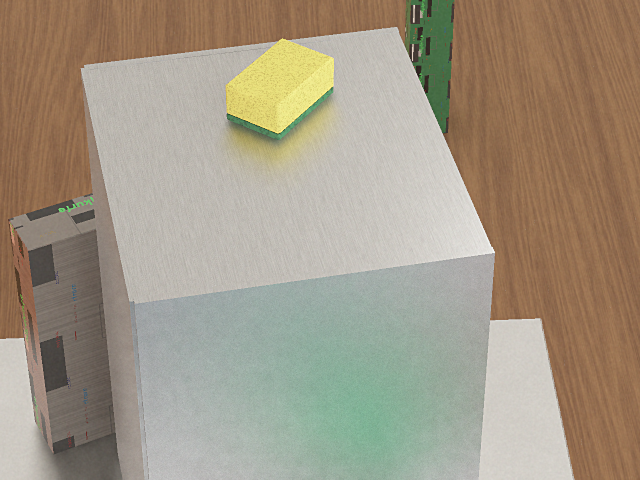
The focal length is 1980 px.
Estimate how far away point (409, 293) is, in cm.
157.7
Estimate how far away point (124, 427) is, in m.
1.866
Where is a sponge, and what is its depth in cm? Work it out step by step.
Location: (280, 89)
Opposite edges: (240, 123), (319, 53)
Size in the image = sqrt((319 - 240)**2 + (123 - 53)**2) = 106 px
True size ~ 9.4 cm
Distance from the camera = focal length * true size / size in the image = 1980 * 9.4 / 106 = 175.6 cm
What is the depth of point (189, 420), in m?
1.615
